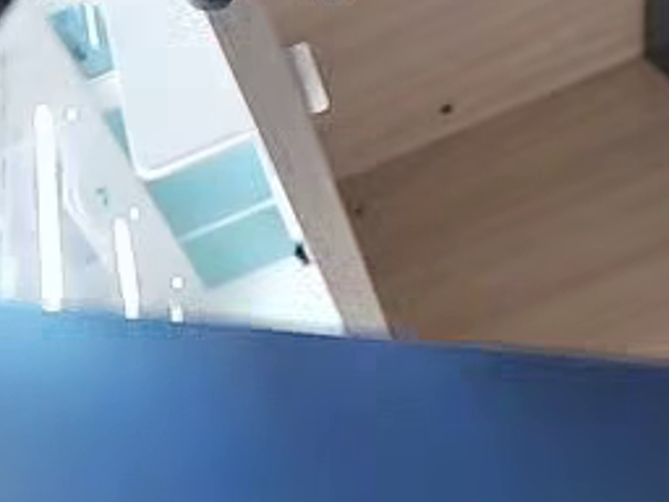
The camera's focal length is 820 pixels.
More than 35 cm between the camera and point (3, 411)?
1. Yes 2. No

2

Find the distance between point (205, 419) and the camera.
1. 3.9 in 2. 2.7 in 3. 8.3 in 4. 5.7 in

4

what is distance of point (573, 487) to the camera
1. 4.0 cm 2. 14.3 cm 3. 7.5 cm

2

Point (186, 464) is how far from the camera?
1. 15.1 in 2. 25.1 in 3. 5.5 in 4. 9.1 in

3

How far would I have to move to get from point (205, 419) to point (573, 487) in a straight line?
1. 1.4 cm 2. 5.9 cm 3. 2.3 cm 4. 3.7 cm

2

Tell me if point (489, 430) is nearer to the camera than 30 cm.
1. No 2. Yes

2

